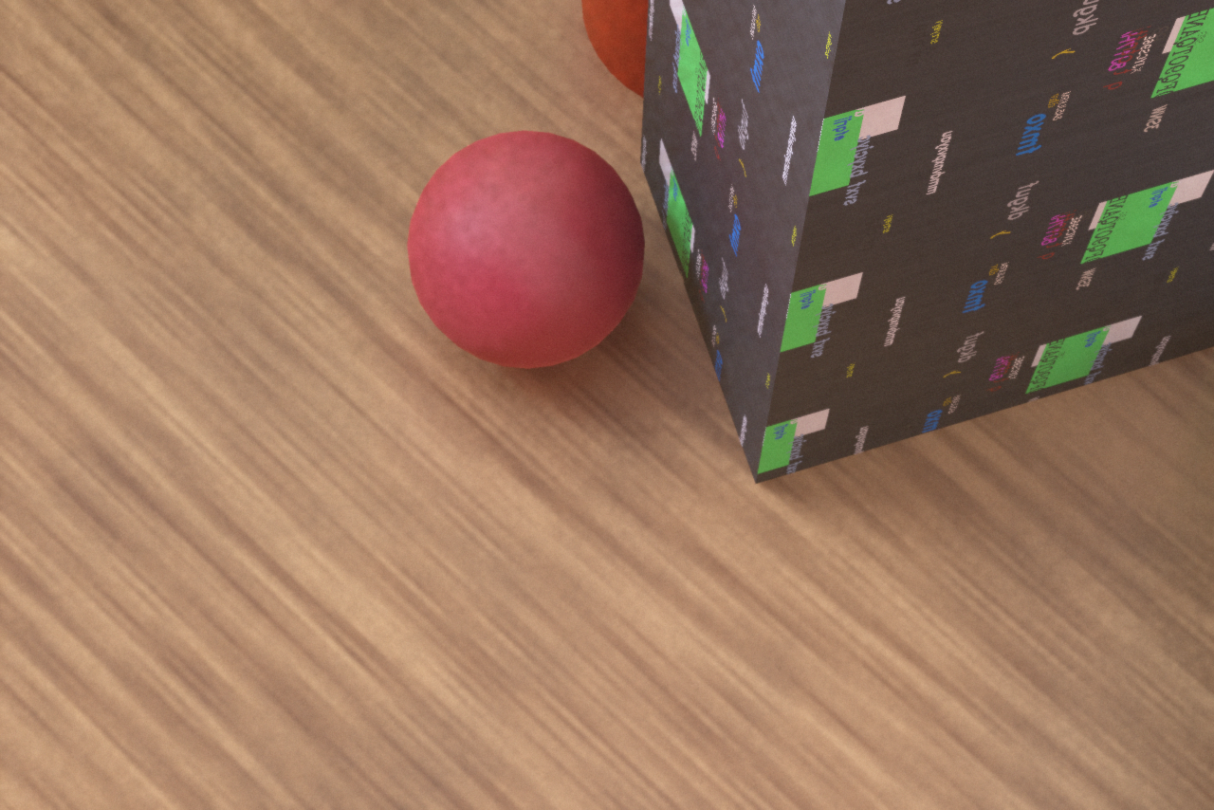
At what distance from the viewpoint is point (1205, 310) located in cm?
45.6

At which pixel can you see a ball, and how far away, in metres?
(525, 248), 0.440 metres

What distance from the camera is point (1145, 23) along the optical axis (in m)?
0.343

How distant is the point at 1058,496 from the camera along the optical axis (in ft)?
1.529

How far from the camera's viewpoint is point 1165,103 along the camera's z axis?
0.369 meters

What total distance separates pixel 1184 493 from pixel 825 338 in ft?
0.294

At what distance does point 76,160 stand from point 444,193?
0.079 m

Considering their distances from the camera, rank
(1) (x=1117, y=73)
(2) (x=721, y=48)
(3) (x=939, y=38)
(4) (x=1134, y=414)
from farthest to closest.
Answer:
(4) (x=1134, y=414) → (2) (x=721, y=48) → (1) (x=1117, y=73) → (3) (x=939, y=38)

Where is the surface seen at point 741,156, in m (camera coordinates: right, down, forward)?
(0.019, -0.036, 0.396)

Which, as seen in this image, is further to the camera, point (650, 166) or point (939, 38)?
point (650, 166)

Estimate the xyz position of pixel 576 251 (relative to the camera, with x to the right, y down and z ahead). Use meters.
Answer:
(-0.005, -0.025, 0.442)

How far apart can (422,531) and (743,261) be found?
0.081 metres

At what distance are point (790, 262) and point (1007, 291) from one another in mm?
49

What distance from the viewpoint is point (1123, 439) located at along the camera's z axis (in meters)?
0.470

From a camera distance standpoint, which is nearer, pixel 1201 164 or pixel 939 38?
pixel 939 38

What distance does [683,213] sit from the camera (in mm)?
458

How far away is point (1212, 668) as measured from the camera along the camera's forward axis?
45.6 cm

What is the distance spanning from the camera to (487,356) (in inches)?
17.89
